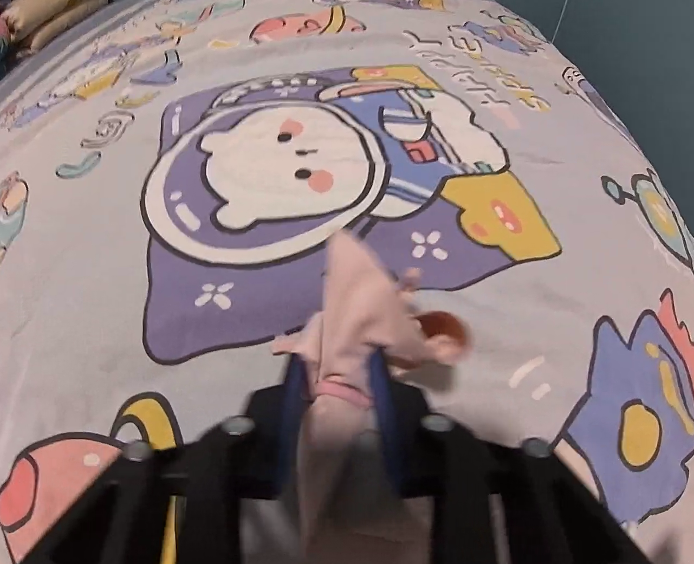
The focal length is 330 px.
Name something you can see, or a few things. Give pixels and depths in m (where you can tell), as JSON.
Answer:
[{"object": "crumpled pink tissue", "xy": [362, 306], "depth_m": 0.118}, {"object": "cartoon-print bed sheet", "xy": [62, 258], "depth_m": 0.161}, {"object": "small orange-brown scrap", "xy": [442, 331]}]

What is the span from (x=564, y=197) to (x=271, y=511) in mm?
266

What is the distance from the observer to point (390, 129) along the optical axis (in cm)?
22.8

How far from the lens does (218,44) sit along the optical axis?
0.323 m

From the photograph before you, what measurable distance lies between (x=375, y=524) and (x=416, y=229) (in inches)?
5.83

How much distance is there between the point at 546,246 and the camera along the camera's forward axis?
0.600 ft

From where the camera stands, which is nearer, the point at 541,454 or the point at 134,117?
the point at 541,454

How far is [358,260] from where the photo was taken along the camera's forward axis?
127 mm

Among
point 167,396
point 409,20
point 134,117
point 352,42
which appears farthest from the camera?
point 409,20

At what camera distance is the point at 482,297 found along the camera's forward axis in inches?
6.39

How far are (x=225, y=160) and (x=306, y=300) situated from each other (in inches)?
4.82

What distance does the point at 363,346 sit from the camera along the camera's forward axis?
116mm

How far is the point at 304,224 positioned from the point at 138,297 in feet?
0.326

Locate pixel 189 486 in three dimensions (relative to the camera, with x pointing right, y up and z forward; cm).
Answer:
(-3.2, -4.3, 5.4)

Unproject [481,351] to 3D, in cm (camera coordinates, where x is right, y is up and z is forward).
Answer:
(6.4, -3.3, 14.8)

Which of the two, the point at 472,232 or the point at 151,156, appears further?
the point at 151,156

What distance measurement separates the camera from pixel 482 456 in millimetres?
65

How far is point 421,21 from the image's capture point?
0.387m
